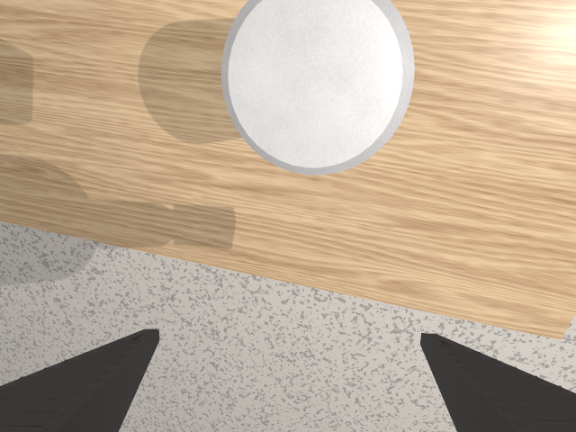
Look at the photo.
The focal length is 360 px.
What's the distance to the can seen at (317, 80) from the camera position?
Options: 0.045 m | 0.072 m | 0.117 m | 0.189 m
0.117 m

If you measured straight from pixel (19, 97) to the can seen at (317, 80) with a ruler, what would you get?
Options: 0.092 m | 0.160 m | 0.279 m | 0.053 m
0.279 m

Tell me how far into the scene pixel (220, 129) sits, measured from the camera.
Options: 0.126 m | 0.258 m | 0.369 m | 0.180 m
0.258 m

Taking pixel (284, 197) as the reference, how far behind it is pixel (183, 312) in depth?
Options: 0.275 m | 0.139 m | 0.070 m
0.070 m

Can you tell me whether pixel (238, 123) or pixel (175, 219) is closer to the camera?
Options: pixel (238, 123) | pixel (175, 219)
pixel (238, 123)

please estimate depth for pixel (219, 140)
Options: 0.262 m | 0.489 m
0.262 m

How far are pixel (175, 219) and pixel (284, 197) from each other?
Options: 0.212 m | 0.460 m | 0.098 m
0.098 m

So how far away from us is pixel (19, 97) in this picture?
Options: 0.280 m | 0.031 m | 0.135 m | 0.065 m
0.280 m

